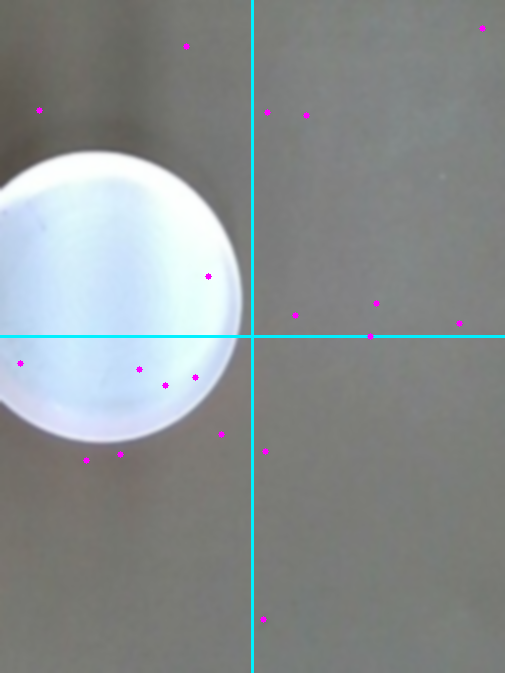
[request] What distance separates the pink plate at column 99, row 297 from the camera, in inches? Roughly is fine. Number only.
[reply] 22
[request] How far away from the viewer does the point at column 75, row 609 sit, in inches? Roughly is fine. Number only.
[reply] 24
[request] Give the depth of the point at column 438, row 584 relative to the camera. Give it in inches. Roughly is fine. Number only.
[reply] 23
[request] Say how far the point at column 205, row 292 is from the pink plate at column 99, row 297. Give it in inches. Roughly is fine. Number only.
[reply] 3
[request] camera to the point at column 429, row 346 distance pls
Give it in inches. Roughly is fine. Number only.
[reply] 22
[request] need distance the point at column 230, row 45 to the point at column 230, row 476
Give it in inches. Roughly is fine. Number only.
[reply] 11
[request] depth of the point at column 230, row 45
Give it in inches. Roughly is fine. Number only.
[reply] 21
